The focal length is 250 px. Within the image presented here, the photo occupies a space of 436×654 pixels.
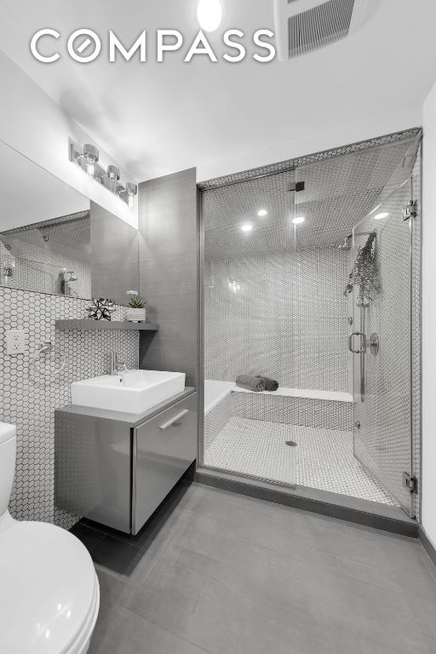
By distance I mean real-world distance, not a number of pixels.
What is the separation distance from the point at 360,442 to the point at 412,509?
64 centimetres

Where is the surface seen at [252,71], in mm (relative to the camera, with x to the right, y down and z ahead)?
(185, -1369, 1317)

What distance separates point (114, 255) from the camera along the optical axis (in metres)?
1.90

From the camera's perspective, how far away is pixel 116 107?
1.51 m

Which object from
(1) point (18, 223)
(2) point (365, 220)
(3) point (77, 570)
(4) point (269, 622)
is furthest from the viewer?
(2) point (365, 220)

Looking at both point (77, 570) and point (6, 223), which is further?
point (6, 223)

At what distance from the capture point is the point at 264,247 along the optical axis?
81.4 inches

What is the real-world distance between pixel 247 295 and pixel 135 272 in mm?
983

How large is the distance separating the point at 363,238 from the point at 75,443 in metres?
2.51

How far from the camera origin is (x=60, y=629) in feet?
1.94

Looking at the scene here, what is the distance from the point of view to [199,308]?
6.64 ft

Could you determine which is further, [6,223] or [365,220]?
[365,220]

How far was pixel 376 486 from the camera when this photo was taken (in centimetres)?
179

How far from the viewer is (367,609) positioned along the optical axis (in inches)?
42.4

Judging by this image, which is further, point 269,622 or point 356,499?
point 356,499

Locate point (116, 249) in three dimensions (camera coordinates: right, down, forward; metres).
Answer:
(-0.80, -0.60, 1.92)

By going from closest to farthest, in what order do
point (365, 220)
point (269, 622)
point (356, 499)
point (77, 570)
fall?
1. point (77, 570)
2. point (269, 622)
3. point (356, 499)
4. point (365, 220)

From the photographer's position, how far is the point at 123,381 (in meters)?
1.69

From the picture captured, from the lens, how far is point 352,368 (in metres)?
2.27

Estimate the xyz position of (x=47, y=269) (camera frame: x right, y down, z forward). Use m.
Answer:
(-0.95, -0.32, 1.37)

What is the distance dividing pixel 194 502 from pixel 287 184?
244cm

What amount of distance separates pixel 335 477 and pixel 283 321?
126 cm

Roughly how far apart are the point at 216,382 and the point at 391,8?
2.30 m
